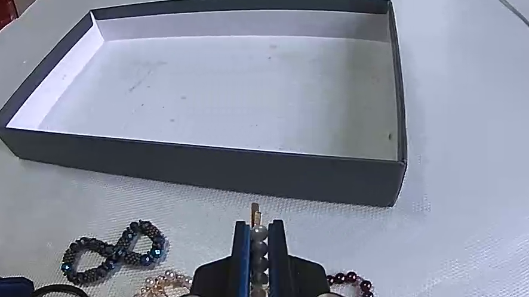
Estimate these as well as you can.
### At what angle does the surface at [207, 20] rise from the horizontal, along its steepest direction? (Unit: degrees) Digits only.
83

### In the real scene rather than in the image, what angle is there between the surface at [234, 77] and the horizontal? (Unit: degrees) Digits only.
1

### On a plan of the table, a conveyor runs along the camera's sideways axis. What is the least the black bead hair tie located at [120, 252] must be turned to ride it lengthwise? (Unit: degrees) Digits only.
18

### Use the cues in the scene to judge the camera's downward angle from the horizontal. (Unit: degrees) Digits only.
49

